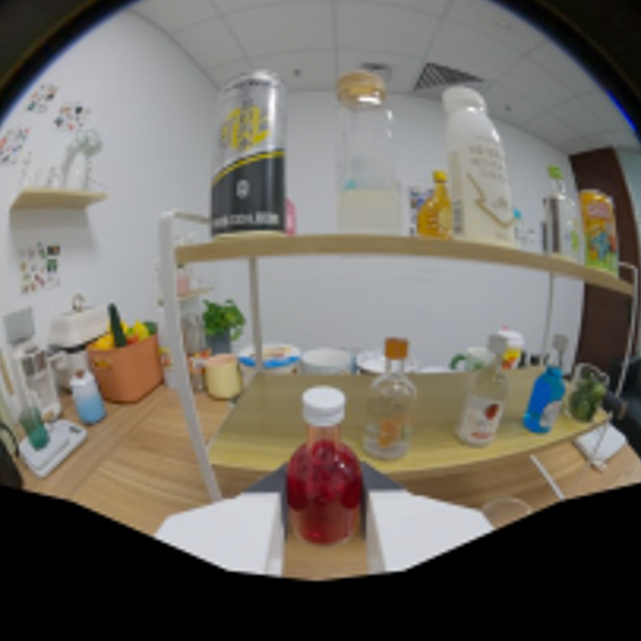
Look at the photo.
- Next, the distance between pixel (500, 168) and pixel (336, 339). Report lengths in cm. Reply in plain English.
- The straight-line distance between pixel (500, 168) and pixel (336, 339) is 194.4 cm.
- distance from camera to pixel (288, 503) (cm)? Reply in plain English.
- In camera coordinates, pixel (288, 503) has a depth of 9.9 cm.
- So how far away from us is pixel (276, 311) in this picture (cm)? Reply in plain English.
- The estimated depth of pixel (276, 311) from the camera is 204.5 cm.
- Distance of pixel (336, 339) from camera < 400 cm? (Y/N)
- Y.
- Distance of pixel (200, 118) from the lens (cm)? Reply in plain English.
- The camera is separated from pixel (200, 118) by 135.0 cm.
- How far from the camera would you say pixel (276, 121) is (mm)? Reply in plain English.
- Looking through the camera, pixel (276, 121) is about 156 mm away.
